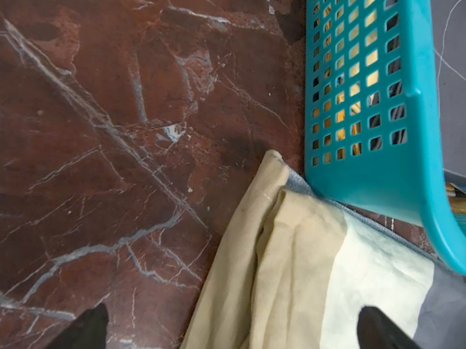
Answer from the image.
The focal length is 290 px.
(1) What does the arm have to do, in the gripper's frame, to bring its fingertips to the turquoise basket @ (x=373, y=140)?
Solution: 73 mm right; 27 mm up; 74 mm forward
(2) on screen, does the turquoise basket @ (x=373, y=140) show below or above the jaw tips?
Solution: Above
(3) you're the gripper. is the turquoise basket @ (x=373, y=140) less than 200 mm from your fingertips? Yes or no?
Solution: Yes
